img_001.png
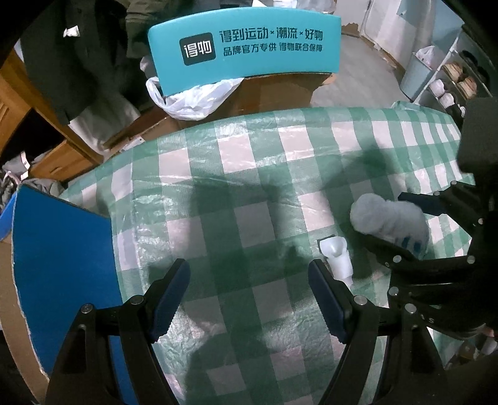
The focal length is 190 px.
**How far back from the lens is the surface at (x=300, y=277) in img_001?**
Approximately 0.15 metres.

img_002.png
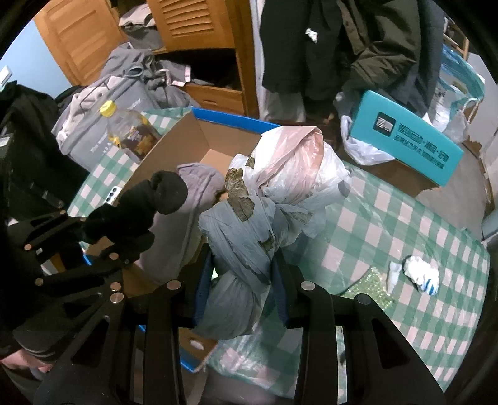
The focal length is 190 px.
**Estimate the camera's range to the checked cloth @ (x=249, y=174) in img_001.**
Approximately 0.17 metres.

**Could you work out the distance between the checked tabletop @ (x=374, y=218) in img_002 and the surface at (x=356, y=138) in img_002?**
Approximately 0.24 metres.

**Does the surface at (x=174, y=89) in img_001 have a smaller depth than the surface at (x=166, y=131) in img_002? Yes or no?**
Yes.

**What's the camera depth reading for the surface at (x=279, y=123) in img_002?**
Approximately 0.74 metres.

